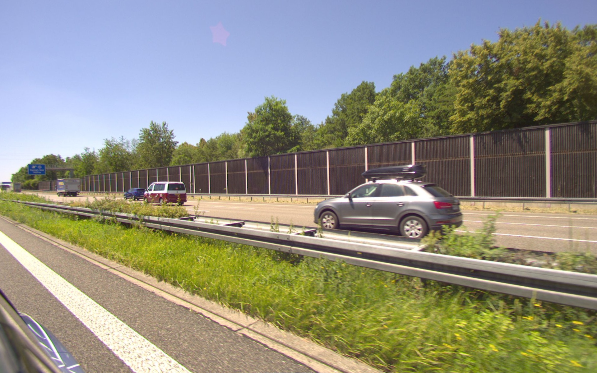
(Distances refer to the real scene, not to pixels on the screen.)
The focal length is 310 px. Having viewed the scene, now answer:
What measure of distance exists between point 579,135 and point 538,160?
2222mm

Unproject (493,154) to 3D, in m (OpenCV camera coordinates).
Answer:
(13.06, -1.97, 20.25)

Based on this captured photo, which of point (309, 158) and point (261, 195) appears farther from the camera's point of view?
point (261, 195)

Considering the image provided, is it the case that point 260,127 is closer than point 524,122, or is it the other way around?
point 524,122

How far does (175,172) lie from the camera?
48620mm

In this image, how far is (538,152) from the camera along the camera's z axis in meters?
18.8

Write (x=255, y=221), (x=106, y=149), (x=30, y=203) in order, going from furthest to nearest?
(x=106, y=149)
(x=30, y=203)
(x=255, y=221)

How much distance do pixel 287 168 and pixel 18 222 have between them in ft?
71.9

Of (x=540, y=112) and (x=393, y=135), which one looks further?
(x=393, y=135)

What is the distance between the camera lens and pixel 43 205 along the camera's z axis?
55.9ft

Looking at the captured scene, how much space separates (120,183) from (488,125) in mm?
65932

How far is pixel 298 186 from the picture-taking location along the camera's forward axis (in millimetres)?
31509

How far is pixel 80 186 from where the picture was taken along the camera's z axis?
203 ft

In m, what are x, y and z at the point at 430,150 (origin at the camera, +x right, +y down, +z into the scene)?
(10.10, -2.50, 22.87)

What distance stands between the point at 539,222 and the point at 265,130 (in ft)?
99.4

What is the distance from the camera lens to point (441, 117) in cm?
4411

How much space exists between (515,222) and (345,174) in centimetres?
2151

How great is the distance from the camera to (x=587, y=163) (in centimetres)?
1733

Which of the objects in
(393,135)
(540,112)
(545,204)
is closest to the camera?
(545,204)

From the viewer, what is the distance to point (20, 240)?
9364 millimetres

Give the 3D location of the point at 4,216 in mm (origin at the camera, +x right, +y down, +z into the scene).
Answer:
(-17184, 1797, 18438)

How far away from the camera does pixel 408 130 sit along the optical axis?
93.0 feet

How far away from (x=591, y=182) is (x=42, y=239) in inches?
1010
